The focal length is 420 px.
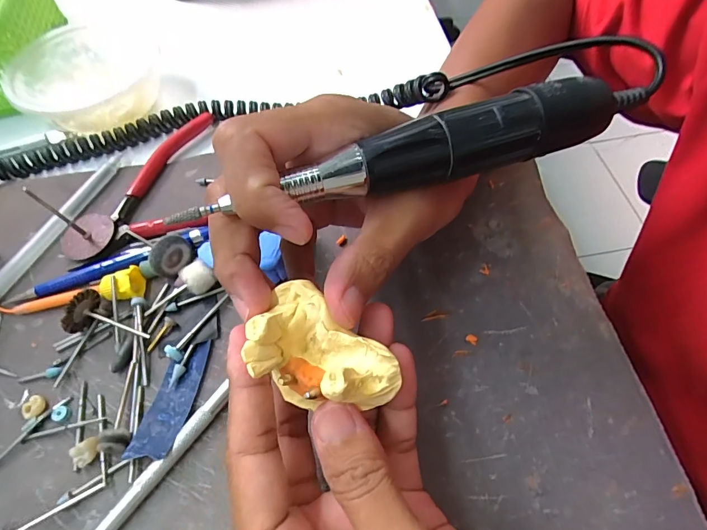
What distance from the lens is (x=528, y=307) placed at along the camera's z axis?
0.220 meters

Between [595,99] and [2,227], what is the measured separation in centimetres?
34.1

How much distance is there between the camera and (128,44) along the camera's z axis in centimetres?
47.2

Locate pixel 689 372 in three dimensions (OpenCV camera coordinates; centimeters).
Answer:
(22.4, 7.2, 27.8)

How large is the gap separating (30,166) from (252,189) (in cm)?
24.8

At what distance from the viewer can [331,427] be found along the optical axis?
139 mm

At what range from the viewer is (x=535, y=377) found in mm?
201

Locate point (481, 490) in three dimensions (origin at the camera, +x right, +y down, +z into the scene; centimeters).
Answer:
(5.5, 9.6, 17.7)

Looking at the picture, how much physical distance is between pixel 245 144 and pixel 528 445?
17.2cm

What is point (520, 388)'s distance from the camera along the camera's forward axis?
0.199m

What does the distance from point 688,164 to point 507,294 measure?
0.565 feet

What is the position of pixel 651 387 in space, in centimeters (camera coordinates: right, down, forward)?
(24.2, 10.0, 33.8)

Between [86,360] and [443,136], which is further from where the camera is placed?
[86,360]

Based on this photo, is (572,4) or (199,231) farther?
(572,4)

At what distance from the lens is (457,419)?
0.193m

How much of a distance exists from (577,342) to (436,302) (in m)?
0.072

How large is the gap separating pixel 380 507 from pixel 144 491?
0.382ft

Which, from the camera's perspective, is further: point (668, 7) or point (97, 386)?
point (668, 7)

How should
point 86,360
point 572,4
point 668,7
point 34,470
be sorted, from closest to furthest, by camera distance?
1. point 34,470
2. point 86,360
3. point 668,7
4. point 572,4

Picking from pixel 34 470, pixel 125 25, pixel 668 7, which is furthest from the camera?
pixel 125 25

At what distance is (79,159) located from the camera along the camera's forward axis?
0.293m

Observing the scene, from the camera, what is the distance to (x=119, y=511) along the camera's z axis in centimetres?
17.5

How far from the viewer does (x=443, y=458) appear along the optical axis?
0.607ft
